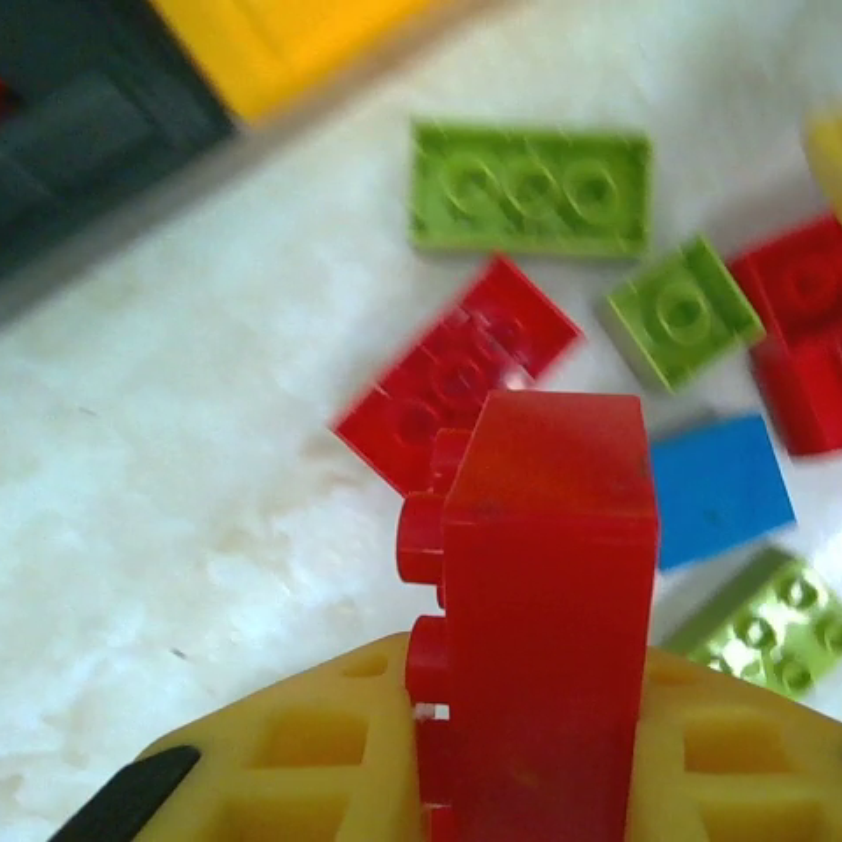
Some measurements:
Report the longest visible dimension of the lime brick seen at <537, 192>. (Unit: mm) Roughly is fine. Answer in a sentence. Measured end to end, the lime brick seen at <537, 192> is approximately 63mm.
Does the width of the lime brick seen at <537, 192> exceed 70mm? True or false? false
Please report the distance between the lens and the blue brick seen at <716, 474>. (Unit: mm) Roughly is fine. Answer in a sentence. The blue brick seen at <716, 474> lies at roughly 177mm from the camera.
